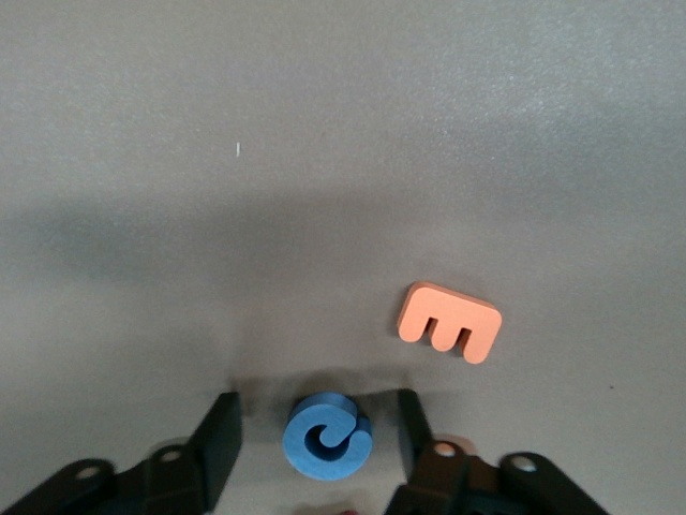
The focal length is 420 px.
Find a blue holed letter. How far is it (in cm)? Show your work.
Pixel: (327, 440)
Edge pixels: (295, 406), (357, 468)
Size in pixels = sqrt((357 - 295)**2 + (468 - 406)**2) = 88 px
Real size ~ 3.2 cm
Depth = focal length * real size / size in pixels = 420 * 3.2 / 88 = 15.3 cm
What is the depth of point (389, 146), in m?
0.132
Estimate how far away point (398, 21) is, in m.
0.124
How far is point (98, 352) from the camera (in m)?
0.153
